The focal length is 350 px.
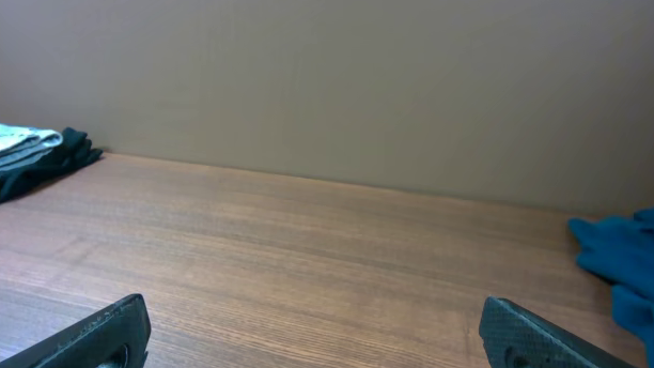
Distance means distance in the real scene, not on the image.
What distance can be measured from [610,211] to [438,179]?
10.93 inches

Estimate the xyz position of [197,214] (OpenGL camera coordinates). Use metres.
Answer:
(-0.193, -0.045, -0.513)

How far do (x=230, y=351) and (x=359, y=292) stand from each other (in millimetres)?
147

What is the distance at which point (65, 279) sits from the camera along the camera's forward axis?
0.37m

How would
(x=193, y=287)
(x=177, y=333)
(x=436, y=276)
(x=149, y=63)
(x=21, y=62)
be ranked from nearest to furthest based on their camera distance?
(x=177, y=333), (x=193, y=287), (x=436, y=276), (x=149, y=63), (x=21, y=62)

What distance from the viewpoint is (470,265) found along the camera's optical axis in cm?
43.3

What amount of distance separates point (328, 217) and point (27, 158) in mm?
524

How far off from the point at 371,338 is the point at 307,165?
1.238 feet

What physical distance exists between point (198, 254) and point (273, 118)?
286mm

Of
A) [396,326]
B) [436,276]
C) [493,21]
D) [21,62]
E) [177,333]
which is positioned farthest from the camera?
[21,62]

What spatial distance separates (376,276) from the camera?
406 millimetres

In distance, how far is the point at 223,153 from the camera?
672 millimetres

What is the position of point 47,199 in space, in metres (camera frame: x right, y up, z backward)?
(-0.438, -0.024, -0.533)

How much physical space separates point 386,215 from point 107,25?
0.59 meters

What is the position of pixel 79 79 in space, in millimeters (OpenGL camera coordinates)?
(-483, 204, -666)

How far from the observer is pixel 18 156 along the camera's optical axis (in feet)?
1.86

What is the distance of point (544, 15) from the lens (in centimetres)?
46.9

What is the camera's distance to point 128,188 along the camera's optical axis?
1.906ft

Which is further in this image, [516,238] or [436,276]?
[516,238]

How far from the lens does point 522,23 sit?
47.8cm

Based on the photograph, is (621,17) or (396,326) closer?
(396,326)

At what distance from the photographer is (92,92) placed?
2.211 feet

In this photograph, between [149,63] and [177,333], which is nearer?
[177,333]
